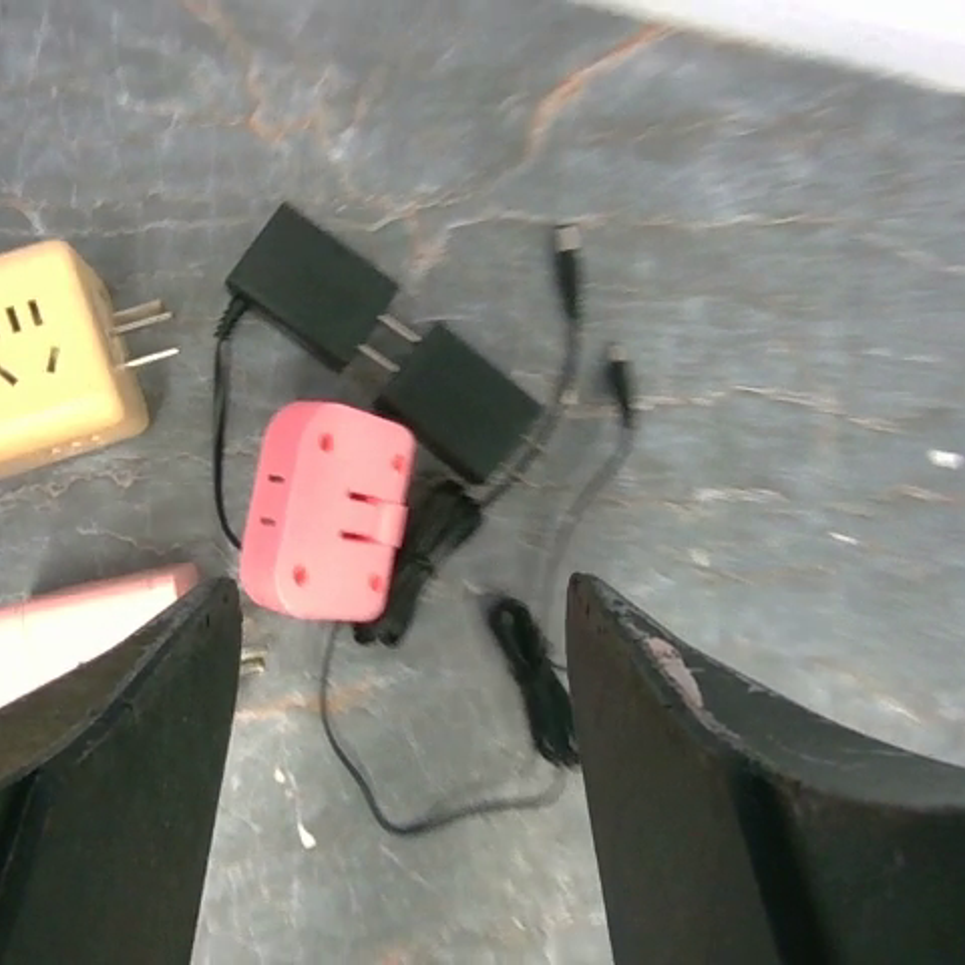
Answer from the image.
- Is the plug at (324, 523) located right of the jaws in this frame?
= No.
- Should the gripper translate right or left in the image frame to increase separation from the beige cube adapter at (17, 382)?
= right
